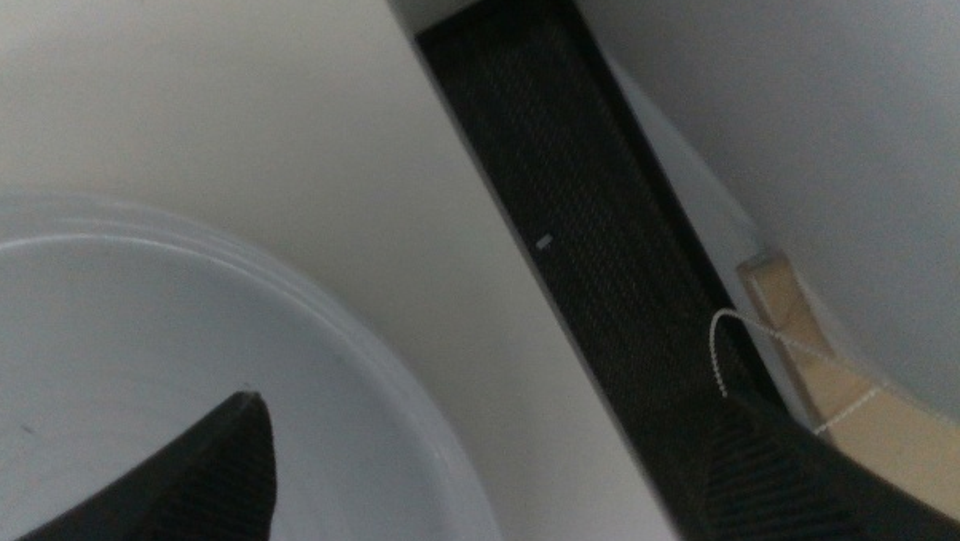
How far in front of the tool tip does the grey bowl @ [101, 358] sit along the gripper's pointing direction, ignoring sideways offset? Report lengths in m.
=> Around 0.048m forward.
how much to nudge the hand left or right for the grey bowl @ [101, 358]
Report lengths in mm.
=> My estimate is 86mm left.
